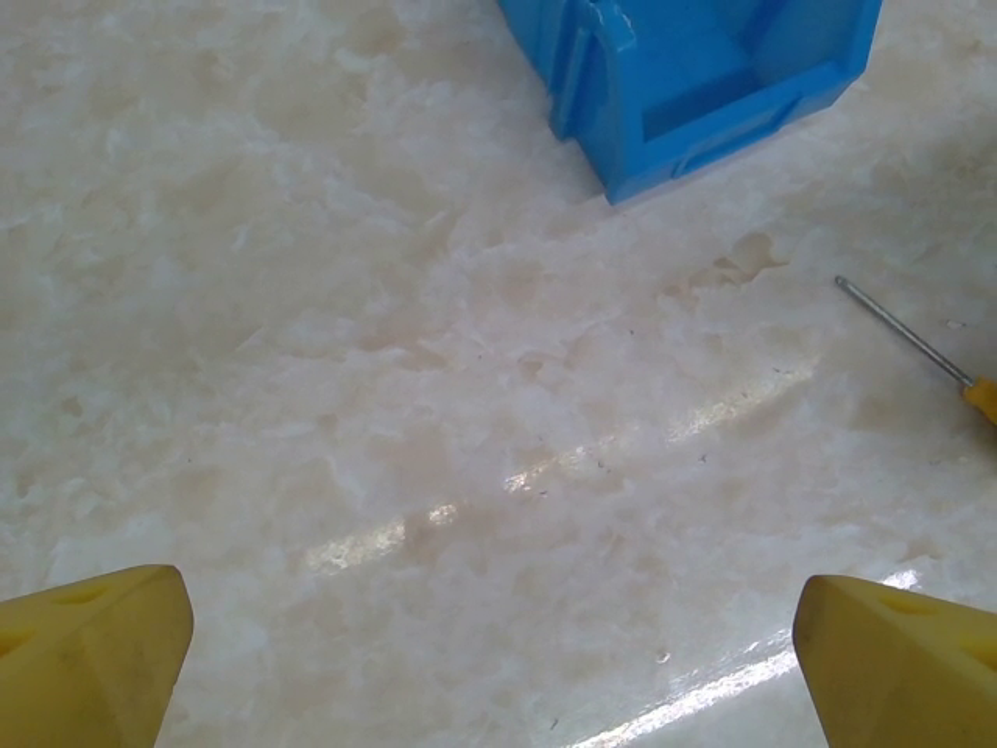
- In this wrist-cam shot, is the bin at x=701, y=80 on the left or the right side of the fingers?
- Right
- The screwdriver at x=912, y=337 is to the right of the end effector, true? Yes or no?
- Yes
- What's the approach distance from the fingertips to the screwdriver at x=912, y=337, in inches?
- 10.6 inches
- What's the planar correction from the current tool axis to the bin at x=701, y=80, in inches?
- 5.3 inches right / 2.9 inches up
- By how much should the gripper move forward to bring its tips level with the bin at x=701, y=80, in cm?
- 36.6 centimeters
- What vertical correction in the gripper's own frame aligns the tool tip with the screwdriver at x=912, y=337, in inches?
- 2.5 inches down
